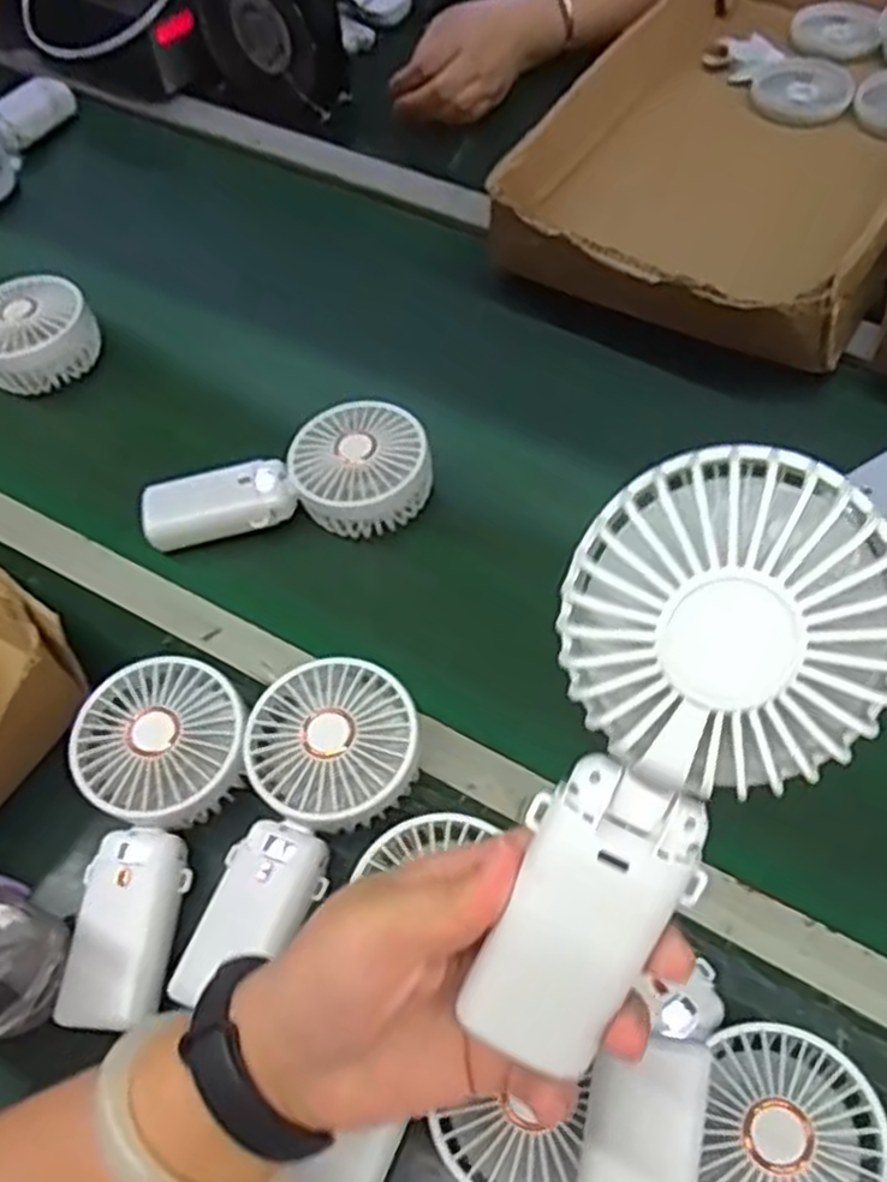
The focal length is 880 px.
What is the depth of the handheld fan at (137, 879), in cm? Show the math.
Edge pixels: (147, 657), (126, 1030)
Physical size ≈ 19.2 cm
Size in the image = √((147 − 126)² + (1030 − 657)²) = 374 px
Distance from the camera = focal length × physical size ÷ size in the image = 880 × 19.2 ÷ 374 = 45.2 cm
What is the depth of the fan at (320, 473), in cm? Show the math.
Edge pixels: (142, 491), (433, 469)
Physical size ≈ 18.8 cm
Size in the image = √((433 − 142)² + (491 − 469)²) = 292 px
Distance from the camera = focal length × physical size ÷ size in the image = 880 × 18.8 ÷ 292 = 56.7 cm
